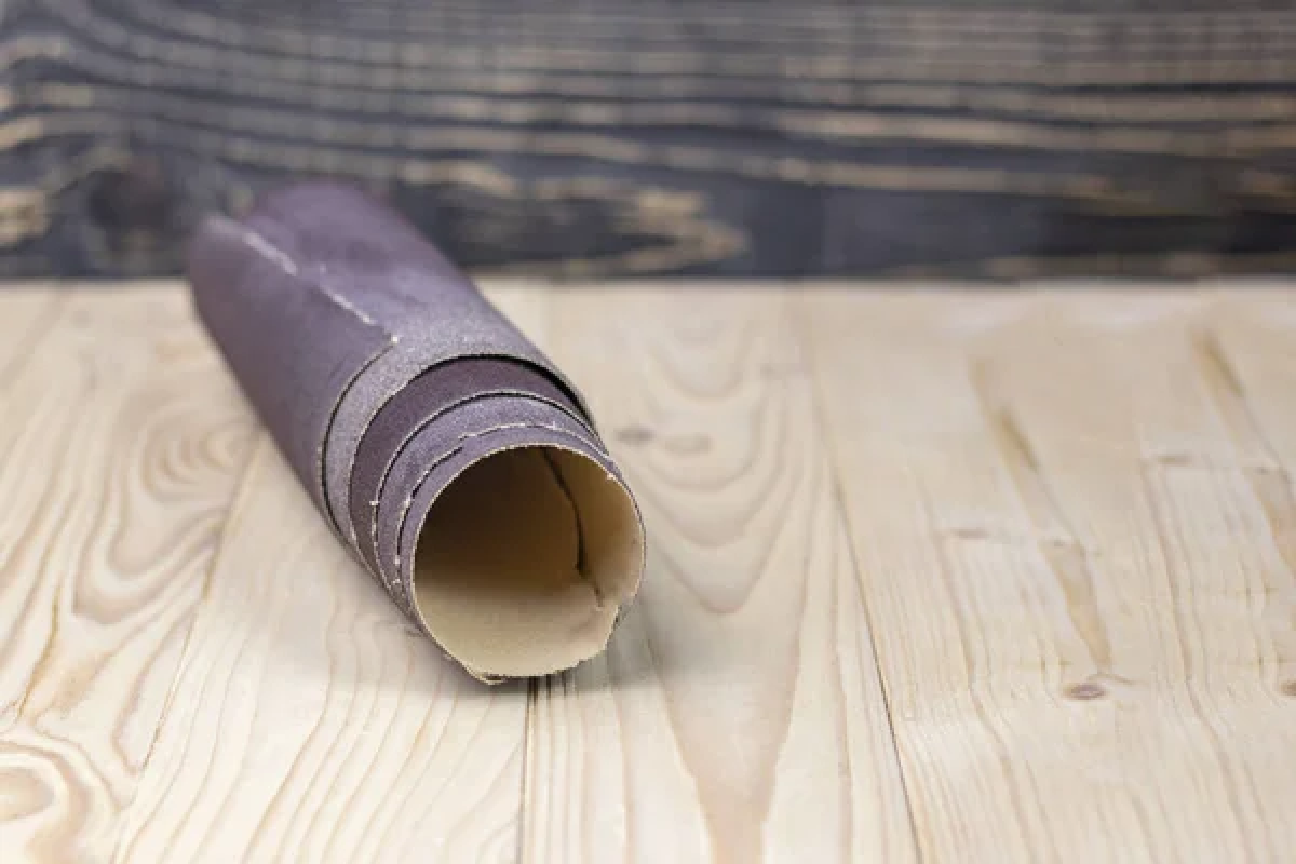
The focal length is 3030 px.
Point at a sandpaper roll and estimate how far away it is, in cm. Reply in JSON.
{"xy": [422, 428], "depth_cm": 67.5}
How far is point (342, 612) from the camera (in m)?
0.714
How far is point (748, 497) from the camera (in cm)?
78.3
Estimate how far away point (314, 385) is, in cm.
72.6
